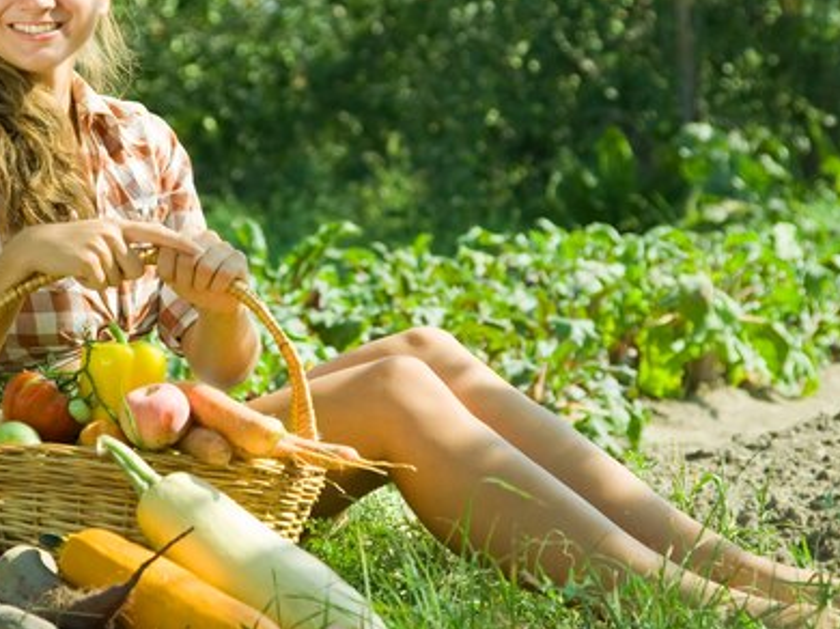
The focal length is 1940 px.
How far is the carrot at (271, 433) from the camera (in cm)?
303.1
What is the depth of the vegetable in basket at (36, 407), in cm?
315.2
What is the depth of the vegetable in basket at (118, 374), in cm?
312.1
